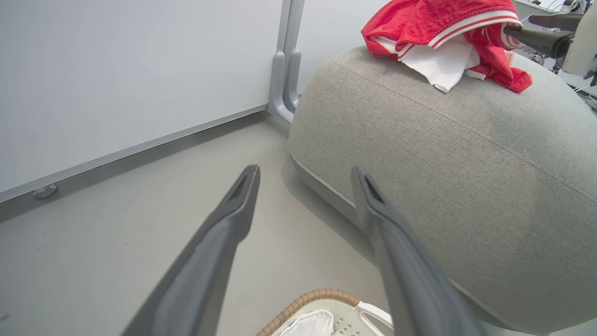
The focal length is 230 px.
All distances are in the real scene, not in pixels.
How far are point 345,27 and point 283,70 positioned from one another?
0.997ft

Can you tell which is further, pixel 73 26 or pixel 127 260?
pixel 127 260

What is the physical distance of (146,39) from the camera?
0.384 m

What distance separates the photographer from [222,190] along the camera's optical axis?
0.533 m

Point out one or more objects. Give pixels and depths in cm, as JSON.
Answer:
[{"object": "seat", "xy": [443, 163], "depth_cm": 30.5}, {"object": "basket", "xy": [318, 295], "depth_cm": 27.4}, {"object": "liner sheet", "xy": [312, 324], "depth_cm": 29.2}]

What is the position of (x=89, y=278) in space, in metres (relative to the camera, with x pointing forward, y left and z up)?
(0.350, 0.342, -0.195)

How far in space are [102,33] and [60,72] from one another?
0.287 feet

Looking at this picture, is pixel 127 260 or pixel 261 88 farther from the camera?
pixel 261 88

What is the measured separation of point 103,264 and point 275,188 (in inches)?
14.15

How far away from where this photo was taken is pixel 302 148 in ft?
1.523

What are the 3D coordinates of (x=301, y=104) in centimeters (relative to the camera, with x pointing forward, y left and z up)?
(44.6, -0.6, 11.0)

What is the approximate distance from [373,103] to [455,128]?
0.116 meters

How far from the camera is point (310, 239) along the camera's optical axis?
490mm

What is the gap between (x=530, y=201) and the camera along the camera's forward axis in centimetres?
26.3

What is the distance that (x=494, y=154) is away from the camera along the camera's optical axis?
28.0 centimetres

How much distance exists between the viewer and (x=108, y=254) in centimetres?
38.3

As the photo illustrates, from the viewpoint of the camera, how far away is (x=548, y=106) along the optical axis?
1.125 ft

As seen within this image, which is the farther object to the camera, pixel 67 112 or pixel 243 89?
pixel 243 89
